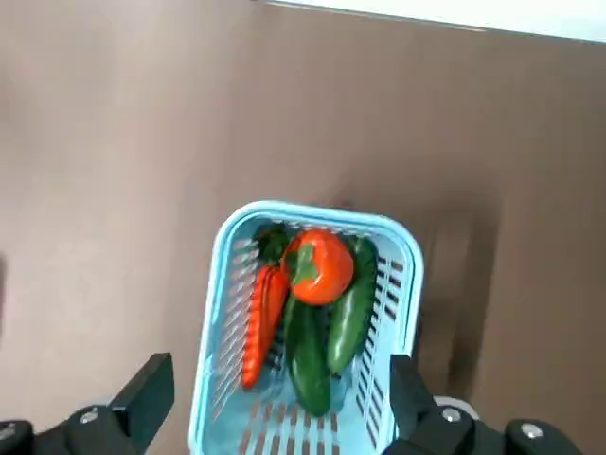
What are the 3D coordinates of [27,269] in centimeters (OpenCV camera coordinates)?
(-38.6, 5.7, 50.8)

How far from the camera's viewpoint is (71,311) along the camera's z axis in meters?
0.508

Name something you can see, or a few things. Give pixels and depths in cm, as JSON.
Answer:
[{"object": "green stalk", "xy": [303, 264], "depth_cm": 42.5}, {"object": "long orange carrot-like vegetable", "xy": [260, 322], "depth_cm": 46.6}]

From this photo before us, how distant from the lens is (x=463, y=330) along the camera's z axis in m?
0.495

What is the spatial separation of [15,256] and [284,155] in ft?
1.315

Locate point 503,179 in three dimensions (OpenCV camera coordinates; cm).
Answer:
(26.7, -6.6, 48.9)

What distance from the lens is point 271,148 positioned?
1.625ft

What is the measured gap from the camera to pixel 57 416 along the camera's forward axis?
0.512m

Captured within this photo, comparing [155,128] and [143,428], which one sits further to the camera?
[155,128]

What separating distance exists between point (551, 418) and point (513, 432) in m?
0.530

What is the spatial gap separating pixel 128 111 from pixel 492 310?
566mm

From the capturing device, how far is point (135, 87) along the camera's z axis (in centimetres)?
49.8

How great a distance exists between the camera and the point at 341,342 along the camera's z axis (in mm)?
461

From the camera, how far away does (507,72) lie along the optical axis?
1.595 ft

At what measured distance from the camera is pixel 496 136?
0.488 m

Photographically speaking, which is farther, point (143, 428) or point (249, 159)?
point (249, 159)

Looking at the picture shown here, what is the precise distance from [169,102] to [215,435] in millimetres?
415
